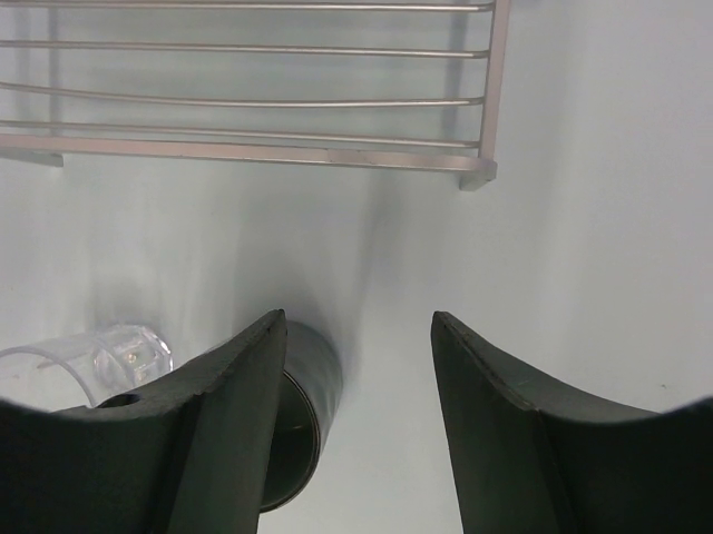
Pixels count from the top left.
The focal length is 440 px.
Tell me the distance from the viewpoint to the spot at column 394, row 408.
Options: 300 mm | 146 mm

300 mm

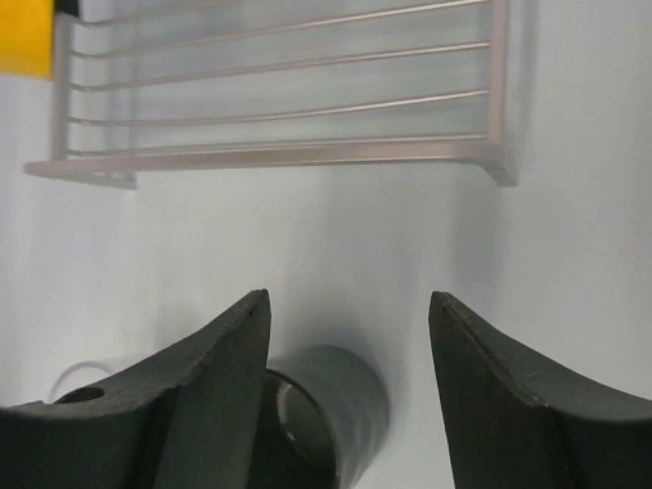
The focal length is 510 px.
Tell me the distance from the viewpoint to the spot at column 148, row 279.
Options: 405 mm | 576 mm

405 mm

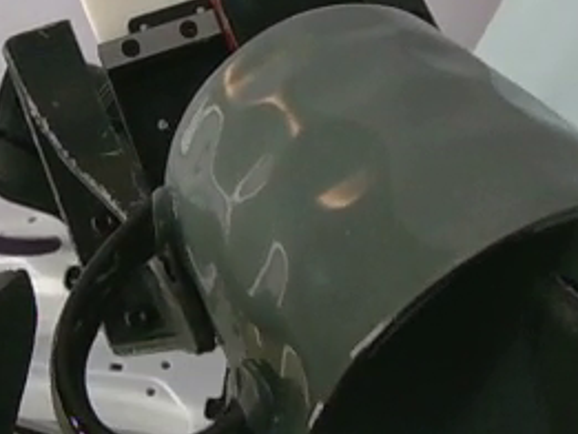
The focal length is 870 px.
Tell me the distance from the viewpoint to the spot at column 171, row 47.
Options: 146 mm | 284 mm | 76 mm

284 mm

